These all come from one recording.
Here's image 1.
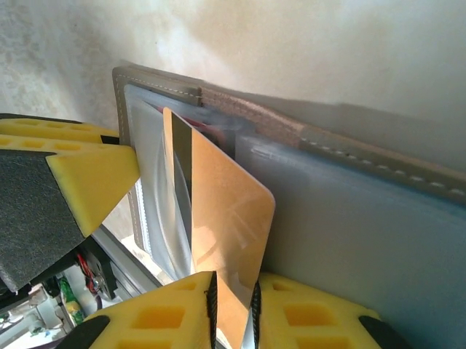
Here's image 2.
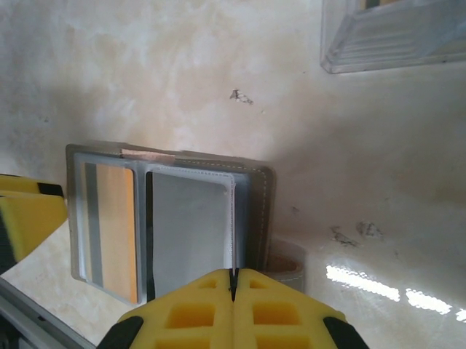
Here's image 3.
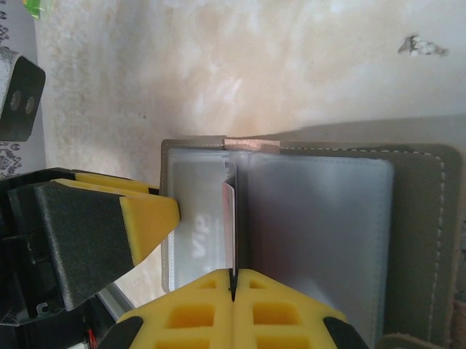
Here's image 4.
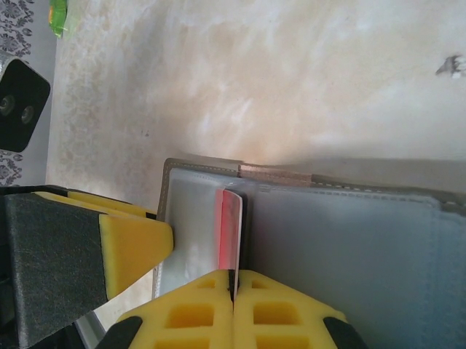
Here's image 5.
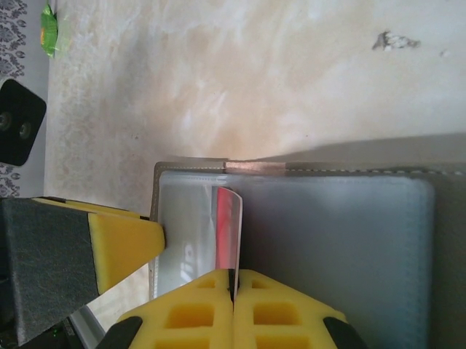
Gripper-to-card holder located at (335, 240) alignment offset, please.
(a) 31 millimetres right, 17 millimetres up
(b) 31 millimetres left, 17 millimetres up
a
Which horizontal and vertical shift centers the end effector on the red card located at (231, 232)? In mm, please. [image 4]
1 millimetre left, 2 millimetres up
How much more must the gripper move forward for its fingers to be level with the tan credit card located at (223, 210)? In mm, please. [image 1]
9 millimetres
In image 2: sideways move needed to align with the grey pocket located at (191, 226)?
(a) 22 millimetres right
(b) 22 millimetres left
b
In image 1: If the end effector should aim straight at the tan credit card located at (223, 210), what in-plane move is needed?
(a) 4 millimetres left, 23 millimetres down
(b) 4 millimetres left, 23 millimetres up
b
